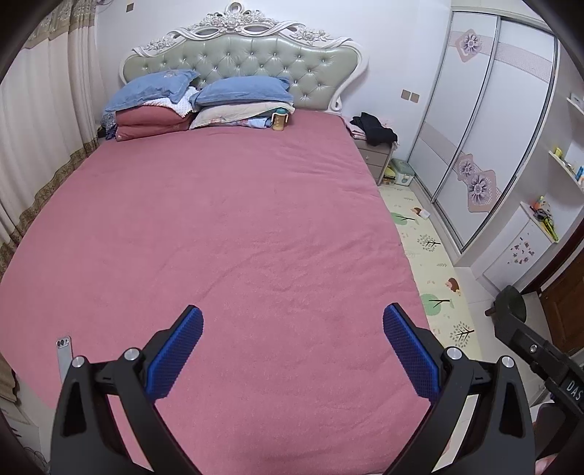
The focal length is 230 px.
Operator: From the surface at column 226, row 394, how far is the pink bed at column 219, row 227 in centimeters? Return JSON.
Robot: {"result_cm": 50.9}
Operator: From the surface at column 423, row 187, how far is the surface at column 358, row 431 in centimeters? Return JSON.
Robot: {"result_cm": 211.6}
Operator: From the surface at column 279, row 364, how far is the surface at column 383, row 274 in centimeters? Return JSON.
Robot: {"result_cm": 41.3}
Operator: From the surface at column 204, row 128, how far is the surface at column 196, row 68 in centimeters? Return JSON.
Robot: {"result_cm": 67.5}
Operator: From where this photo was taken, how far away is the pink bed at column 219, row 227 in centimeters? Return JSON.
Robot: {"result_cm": 71.4}
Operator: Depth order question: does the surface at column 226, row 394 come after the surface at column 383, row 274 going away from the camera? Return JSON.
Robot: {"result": false}
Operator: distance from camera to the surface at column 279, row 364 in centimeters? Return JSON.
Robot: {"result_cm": 45.9}
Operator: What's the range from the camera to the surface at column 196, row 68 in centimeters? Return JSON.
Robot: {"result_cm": 127.8}
